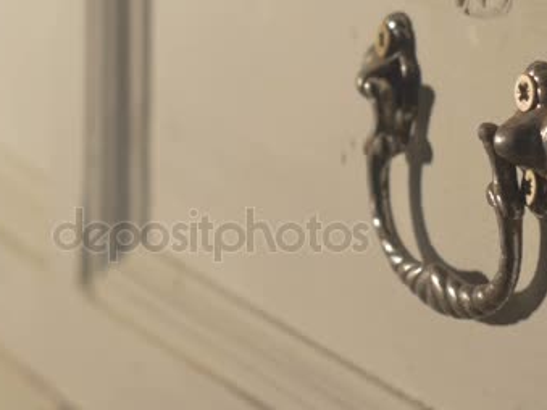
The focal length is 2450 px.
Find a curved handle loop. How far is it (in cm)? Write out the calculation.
Location: (504, 149)
Edge pixels: (400, 13), (507, 301)
Span in pixels = sqrt((507 - 400)**2 + (301 - 13)**2) = 307 px
True span ~ 7.5 cm
Depth = focal length * true span / span in pixels = 2450 * 7.5 / 307 = 59.9 cm
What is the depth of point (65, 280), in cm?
78.2
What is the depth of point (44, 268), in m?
0.796
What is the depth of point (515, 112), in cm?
60.2
